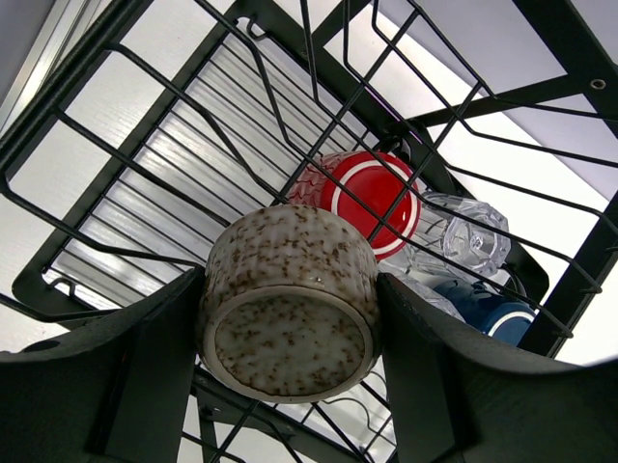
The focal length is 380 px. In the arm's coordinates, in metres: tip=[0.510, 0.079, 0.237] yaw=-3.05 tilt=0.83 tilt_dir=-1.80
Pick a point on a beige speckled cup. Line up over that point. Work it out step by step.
Beige speckled cup: pixel (288, 323)
Going straight down, the gripper lands at: (292, 278)
Error right in the image ≈ -0.010 m
Error up in the image ≈ -0.008 m
Image right, in the arm's axes = (cos(yaw), sin(yaw)) = (cos(-3.05), sin(-3.05)) = (-0.996, -0.091)
Image up, in the arm's axes = (-sin(yaw), cos(yaw)) = (0.091, -0.996)
Move = error right · image right + error up · image up = -0.010 · (-0.996, -0.091) + (-0.008) · (0.091, -0.996) = (0.009, 0.009) m
Target = tip + move = (0.510, 0.079) + (0.009, 0.009) = (0.519, 0.088) m
Distance to move = √(0.009² + 0.009²) = 0.013 m
Lined up before moving (within 0.02 m)? 0.013 < 0.02, so yes
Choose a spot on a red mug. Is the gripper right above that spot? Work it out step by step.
Red mug: pixel (357, 171)
Going straight down, the gripper lands at: (292, 278)
Error right in the image ≈ 0.080 m
Error up in the image ≈ 0.050 m
Image right, in the arm's axes = (cos(yaw), sin(yaw)) = (cos(-3.05), sin(-3.05)) = (-0.996, -0.091)
Image up, in the arm's axes = (-sin(yaw), cos(yaw)) = (0.091, -0.996)
Move = error right · image right + error up · image up = 0.080 · (-0.996, -0.091) + 0.050 · (0.091, -0.996) = (-0.075, -0.057) m
Target = tip + move = (0.510, 0.079) + (-0.075, -0.057) = (0.435, 0.022) m
Distance to move = √((-0.075)² + (-0.057)²) = 0.094 m
Lined up (within 0.02 m)? 0.094 ≥ 0.02, so no
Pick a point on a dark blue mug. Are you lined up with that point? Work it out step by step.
Dark blue mug: pixel (500, 317)
Going straight down, the gripper lands at: (292, 278)
Error right in the image ≈ 0.222 m
Error up in the image ≈ -0.074 m
Image right, in the arm's axes = (cos(yaw), sin(yaw)) = (cos(-3.05), sin(-3.05)) = (-0.996, -0.091)
Image up, in the arm's axes = (-sin(yaw), cos(yaw)) = (0.091, -0.996)
Move = error right · image right + error up · image up = 0.222 · (-0.996, -0.091) + (-0.074) · (0.091, -0.996) = (-0.228, 0.054) m
Target = tip + move = (0.510, 0.079) + (-0.228, 0.054) = (0.282, 0.133) m
Distance to move = √((-0.228)² + 0.054²) = 0.234 m
Lined up (within 0.02 m)? 0.234 ≥ 0.02, so no
